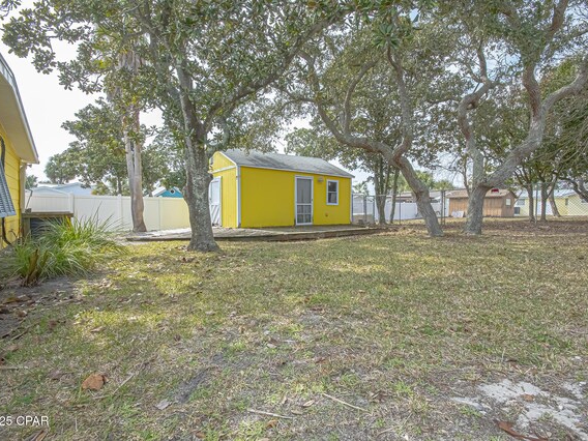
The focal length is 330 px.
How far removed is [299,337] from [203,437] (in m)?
1.09

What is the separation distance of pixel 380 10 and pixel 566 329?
3783mm

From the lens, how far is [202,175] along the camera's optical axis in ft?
22.3

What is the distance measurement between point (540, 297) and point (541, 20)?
274 inches

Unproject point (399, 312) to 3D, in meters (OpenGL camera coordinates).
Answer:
(0.95, -0.82, -2.93)

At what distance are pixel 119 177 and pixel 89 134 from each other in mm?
15799

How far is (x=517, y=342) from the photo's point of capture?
2.26 meters

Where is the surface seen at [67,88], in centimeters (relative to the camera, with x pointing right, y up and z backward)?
(-491, 287, -733)

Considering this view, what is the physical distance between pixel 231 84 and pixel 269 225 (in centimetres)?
706

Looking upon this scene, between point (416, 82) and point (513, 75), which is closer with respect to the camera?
point (513, 75)

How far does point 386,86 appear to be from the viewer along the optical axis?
11.5m

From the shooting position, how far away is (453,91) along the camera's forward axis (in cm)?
1088

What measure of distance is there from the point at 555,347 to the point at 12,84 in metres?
6.94

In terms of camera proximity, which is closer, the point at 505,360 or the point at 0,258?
the point at 505,360

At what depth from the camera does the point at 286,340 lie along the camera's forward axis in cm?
240

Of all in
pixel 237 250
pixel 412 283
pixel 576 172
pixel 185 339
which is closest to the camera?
pixel 185 339

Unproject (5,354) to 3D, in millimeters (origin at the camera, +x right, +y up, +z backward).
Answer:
(-1925, -897, -2270)

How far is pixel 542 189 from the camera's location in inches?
619

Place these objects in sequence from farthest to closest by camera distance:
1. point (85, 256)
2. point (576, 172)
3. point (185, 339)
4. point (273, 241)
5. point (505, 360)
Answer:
point (576, 172) → point (273, 241) → point (85, 256) → point (185, 339) → point (505, 360)

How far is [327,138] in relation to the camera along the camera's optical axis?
15.2 meters

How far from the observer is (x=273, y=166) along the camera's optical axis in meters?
12.5

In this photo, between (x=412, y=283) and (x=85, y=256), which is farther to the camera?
(x=85, y=256)

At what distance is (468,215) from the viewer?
952 centimetres
